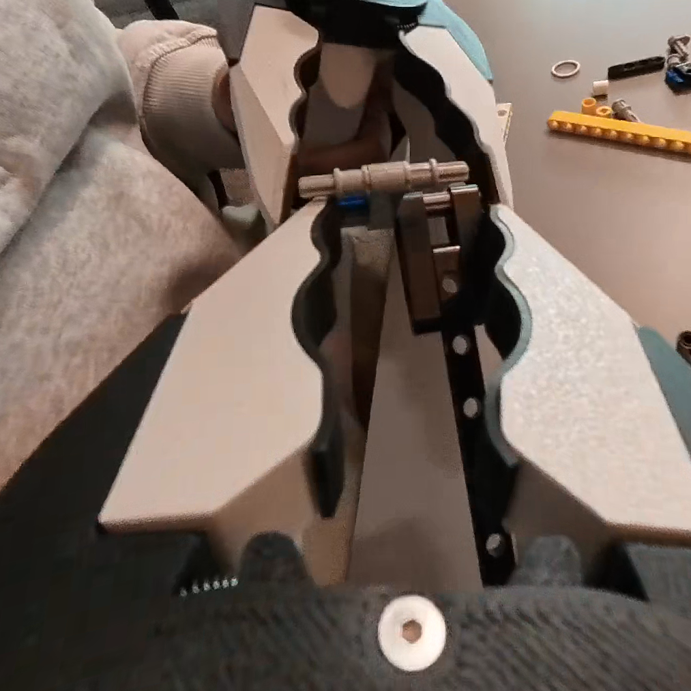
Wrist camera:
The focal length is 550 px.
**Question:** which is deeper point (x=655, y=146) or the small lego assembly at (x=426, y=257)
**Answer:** point (x=655, y=146)

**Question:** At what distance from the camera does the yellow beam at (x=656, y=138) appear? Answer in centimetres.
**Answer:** 23.8 centimetres

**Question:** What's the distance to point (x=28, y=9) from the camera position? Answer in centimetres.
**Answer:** 22.0 centimetres

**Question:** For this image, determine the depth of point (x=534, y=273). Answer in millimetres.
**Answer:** 100 millimetres

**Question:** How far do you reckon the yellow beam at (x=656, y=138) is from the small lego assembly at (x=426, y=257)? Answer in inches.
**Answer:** 7.2 inches

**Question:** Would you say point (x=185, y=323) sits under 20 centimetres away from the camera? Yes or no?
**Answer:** yes

